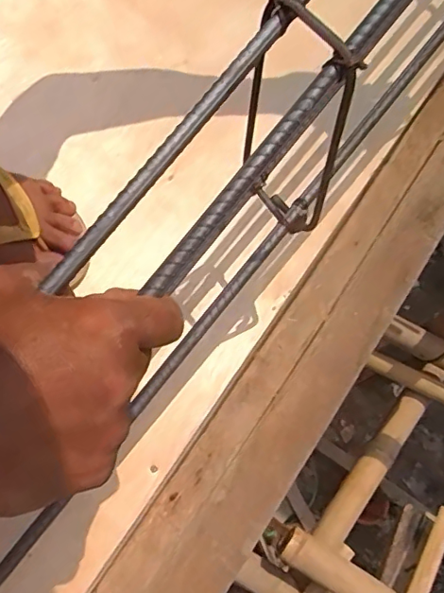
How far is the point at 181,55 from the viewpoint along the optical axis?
0.603 m

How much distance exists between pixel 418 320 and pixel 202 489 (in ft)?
2.549

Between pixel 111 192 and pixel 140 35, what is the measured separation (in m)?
0.194

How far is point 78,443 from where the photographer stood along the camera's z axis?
19.9 cm

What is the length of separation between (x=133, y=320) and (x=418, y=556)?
911mm

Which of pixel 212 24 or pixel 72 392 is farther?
pixel 212 24

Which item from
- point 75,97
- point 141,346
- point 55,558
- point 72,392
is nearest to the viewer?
point 72,392

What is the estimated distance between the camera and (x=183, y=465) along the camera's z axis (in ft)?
1.618

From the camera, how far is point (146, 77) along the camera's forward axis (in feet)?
1.942

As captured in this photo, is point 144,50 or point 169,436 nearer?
point 169,436

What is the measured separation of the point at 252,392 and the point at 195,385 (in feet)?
0.283

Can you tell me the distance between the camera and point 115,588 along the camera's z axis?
445 mm

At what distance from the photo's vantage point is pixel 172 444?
17.09 inches

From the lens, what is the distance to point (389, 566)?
0.932 meters

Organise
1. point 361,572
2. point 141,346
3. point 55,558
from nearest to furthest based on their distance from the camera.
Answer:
point 141,346, point 55,558, point 361,572

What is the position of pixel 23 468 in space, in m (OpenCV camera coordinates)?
(-0.076, 0.066, 0.197)

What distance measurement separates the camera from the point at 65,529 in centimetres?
41.7

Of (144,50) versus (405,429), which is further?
(405,429)

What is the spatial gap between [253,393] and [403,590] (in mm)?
613

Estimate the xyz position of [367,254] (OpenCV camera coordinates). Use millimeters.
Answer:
(150, -42, 584)

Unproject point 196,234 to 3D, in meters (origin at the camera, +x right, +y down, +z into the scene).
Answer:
(-0.012, -0.028, 0.250)

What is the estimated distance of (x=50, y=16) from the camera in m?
0.622

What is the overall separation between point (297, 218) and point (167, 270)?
16.4 centimetres
